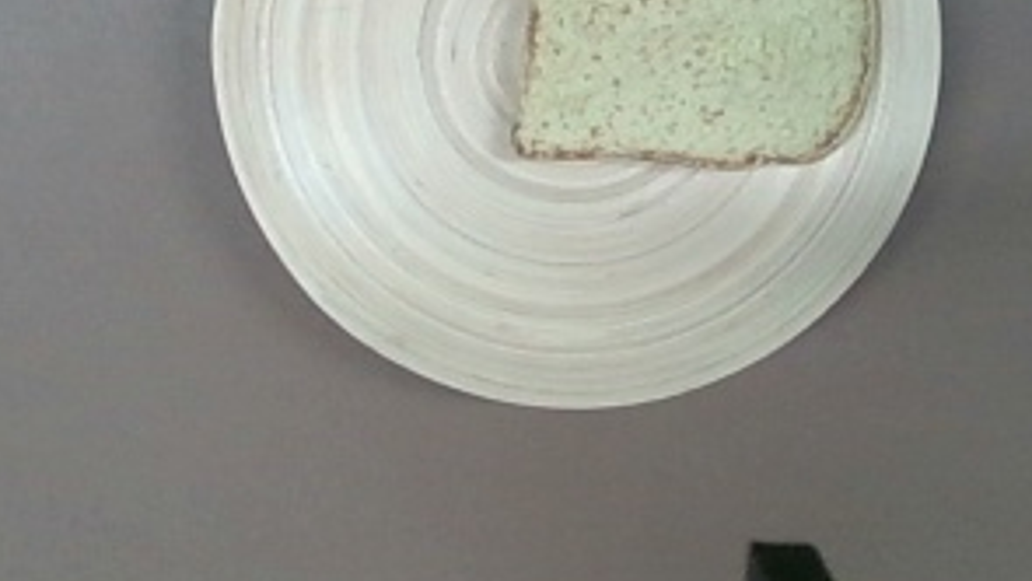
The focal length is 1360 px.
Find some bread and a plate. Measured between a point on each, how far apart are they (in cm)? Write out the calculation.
Bread: at (694, 33), depth ≈ 57.2 cm
Plate: at (386, 61), depth ≈ 60.0 cm
Offset in the image plane ≈ 13.1 cm
Depth offset = 60.0 − 57.2 = 2.8 cm
Straight-line distance = √(offset in the image plane² + depth offset²) = √(13.1² + 2.8²) = 13.4 cm
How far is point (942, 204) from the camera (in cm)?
60.7
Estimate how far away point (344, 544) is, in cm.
63.3
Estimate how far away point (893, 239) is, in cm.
61.0
